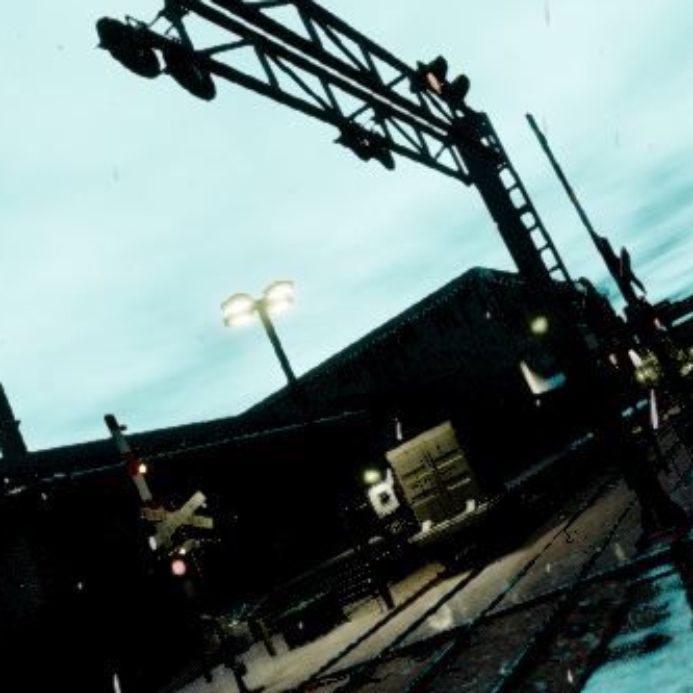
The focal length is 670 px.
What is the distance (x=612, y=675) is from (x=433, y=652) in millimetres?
5613

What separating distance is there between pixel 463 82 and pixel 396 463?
12703 millimetres

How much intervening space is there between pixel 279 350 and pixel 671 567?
13.3 metres

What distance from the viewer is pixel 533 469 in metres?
22.0

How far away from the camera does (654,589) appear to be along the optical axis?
9355 mm

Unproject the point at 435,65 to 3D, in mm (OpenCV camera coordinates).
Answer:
(1450, -4289, 10153)

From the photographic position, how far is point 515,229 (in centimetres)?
1261

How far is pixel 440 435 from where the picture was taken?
19.8m

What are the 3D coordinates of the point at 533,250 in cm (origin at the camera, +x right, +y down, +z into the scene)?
(370, -187, 1248)

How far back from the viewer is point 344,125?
980cm

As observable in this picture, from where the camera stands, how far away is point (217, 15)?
8444 mm

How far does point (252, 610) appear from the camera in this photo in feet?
98.4

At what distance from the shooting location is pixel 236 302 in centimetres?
1994

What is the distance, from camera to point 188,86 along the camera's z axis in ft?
26.6

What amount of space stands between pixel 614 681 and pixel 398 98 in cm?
812

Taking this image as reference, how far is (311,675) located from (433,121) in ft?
37.6

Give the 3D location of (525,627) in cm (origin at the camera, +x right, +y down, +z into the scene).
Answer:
(300, 463, 1052)
